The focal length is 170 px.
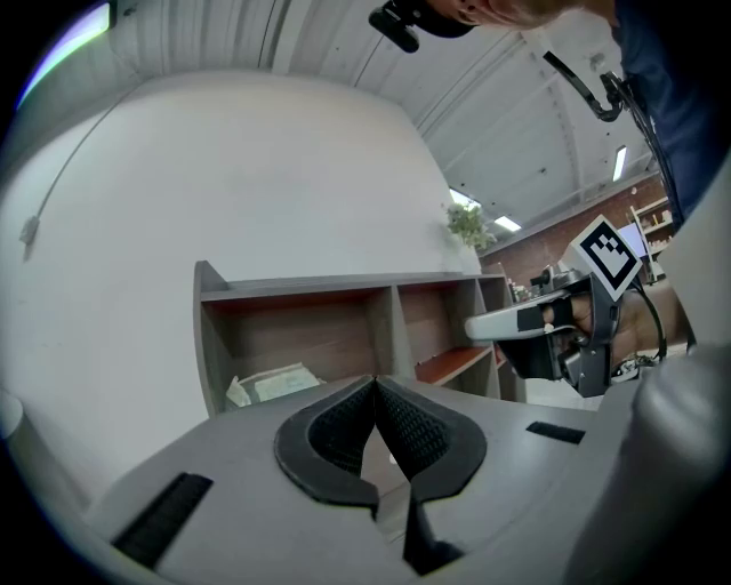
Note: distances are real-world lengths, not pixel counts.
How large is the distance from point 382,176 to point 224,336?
0.692 m

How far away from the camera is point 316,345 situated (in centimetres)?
35.1

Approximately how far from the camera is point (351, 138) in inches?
22.79

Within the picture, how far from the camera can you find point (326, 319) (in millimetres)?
374

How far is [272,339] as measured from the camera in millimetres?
313

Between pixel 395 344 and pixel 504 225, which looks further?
pixel 504 225

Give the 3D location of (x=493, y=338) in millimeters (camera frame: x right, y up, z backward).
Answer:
(121, -44, -142)

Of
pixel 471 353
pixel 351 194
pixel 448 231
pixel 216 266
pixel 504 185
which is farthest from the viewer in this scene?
pixel 504 185

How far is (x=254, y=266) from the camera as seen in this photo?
12.98 inches

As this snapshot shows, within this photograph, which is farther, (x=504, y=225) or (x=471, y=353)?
(x=504, y=225)

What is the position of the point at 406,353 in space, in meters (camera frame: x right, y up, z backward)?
(0.068, -0.108, -0.296)

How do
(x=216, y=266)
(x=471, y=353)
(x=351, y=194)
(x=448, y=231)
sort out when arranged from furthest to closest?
1. (x=448, y=231)
2. (x=351, y=194)
3. (x=471, y=353)
4. (x=216, y=266)

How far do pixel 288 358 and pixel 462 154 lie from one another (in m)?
2.454

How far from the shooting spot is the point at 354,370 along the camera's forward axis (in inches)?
14.65

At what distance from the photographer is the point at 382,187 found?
1.853 ft

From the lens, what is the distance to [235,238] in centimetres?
32.3

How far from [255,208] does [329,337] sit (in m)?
0.363

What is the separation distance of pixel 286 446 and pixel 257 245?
406mm

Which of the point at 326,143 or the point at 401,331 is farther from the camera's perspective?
the point at 326,143

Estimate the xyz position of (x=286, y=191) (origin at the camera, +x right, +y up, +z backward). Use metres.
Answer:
(-0.222, 0.277, -0.403)

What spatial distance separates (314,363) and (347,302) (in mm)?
158

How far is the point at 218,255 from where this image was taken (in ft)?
0.981

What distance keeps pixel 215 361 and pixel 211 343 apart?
2.7cm
